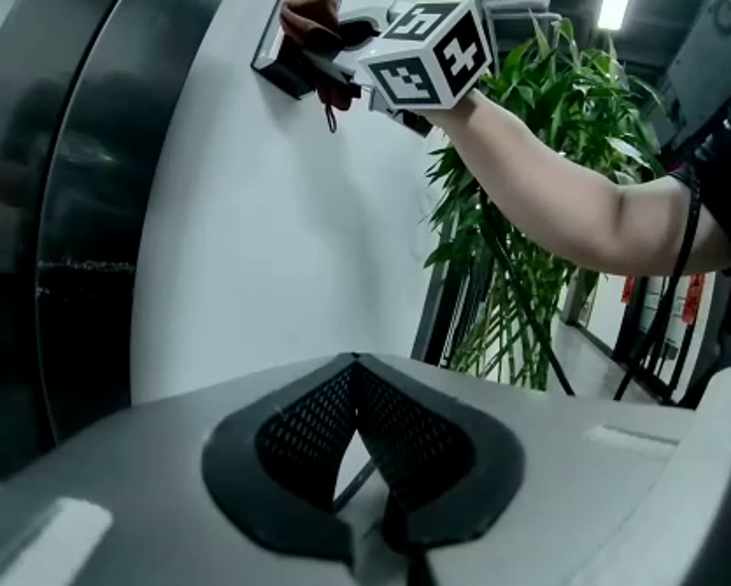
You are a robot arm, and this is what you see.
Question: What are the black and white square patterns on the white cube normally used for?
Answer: Visual tracking and localization

Question: From this vantage point, how far off is the spot at pixel column 270, row 51, in cm? Round it. Number only.
Answer: 20

Question: I'm trying to figure out how much farther back the spot at pixel column 335, row 135 is than the spot at pixel column 430, row 74. Any idea, in cm? Round it. Number only.
Answer: 23

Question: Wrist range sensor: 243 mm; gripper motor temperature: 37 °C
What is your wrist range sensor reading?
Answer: My wrist range sensor reads 243 mm.

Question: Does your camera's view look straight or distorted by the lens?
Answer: Distorted, with a wide-angle curve

Question: Compared with the spot at pixel column 293, row 214, is the spot at pixel column 302, row 35 closer to the camera? (yes/no)
Answer: Yes.

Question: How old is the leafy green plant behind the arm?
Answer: I can't tell the plant's age from this photo.

